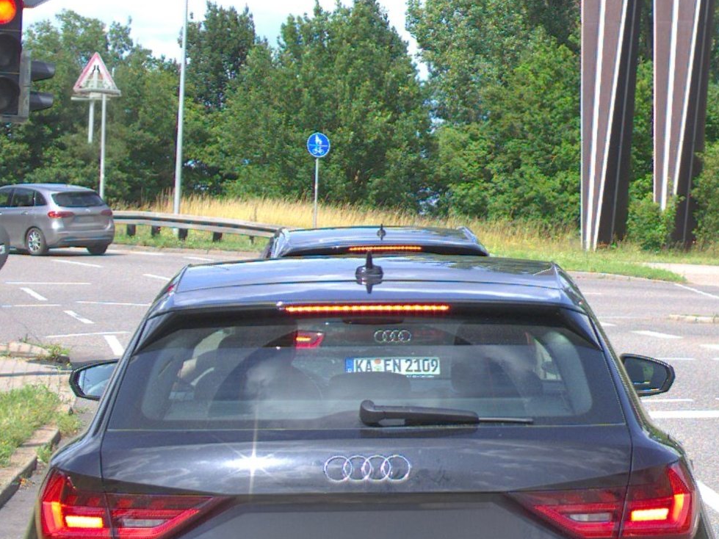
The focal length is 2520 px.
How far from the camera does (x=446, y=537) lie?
5.72 metres

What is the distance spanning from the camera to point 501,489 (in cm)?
572

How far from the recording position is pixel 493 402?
243 inches

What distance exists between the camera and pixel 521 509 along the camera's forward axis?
5587 mm

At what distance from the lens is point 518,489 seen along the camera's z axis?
223 inches

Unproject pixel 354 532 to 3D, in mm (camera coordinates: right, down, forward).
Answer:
(-11, 606, 5843)

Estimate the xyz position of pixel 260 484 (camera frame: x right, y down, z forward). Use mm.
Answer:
(-229, 492, 5822)

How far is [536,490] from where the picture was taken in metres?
5.67

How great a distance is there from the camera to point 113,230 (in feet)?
176

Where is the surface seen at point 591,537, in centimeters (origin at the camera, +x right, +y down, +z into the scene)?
(53, 61, 578)

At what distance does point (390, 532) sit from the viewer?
229 inches

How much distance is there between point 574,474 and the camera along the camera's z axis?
576 centimetres
